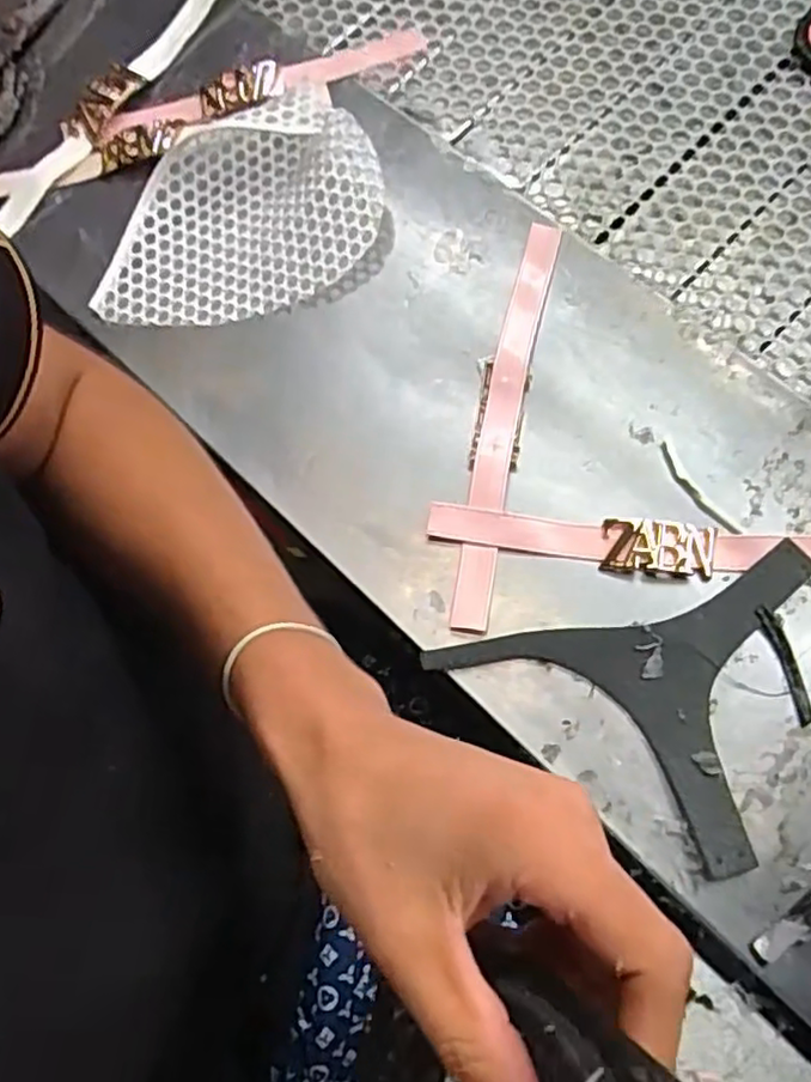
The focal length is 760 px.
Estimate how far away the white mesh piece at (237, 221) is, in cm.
48.1
